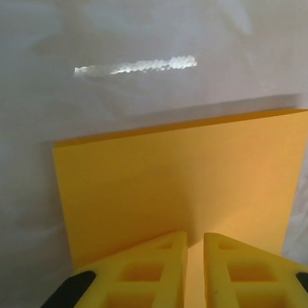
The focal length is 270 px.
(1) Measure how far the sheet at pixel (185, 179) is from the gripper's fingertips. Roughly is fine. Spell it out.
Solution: one inch
